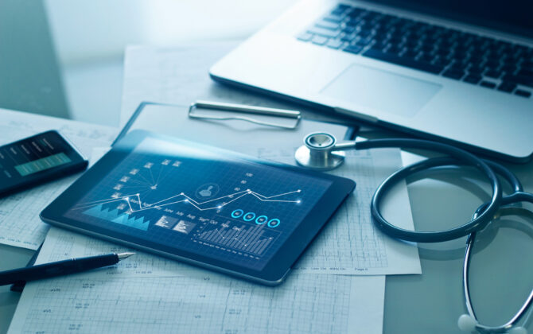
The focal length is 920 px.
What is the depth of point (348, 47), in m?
0.969
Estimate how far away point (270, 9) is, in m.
1.161
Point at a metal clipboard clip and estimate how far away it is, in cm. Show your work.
Pixel: (245, 111)
Edges: (188, 107), (301, 118)
Size in pixels = √((301 - 188)² + (118 - 107)²) = 114 px
Real size ≈ 11.1 cm
Distance from the camera = focal length × real size / size in pixels = 920 × 11.1 / 114 = 89.6 cm
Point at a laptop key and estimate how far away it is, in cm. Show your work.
Pixel: (402, 61)
Edges: (364, 52), (441, 71)
Size in pixels = √((441 - 364)² + (71 - 52)²) = 79 px
Real size ≈ 8.1 cm
Distance from the camera = focal length × real size / size in pixels = 920 × 8.1 / 79 = 94.3 cm
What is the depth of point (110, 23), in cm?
113.4
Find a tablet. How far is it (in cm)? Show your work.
Pixel: (200, 204)
Edges: (55, 200), (327, 219)
Size in pixels = √((327 - 55)² + (219 - 200)²) = 273 px
Real size ≈ 23.2 cm
Distance from the camera = focal length × real size / size in pixels = 920 × 23.2 / 273 = 78.2 cm
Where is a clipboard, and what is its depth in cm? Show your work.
Pixel: (225, 128)
Edges: (130, 121), (352, 137)
Size in pixels = √((352 - 130)² + (137 - 121)²) = 223 px
Real size ≈ 21.6 cm
Distance from the camera = focal length × real size / size in pixels = 920 × 21.6 / 223 = 89.1 cm
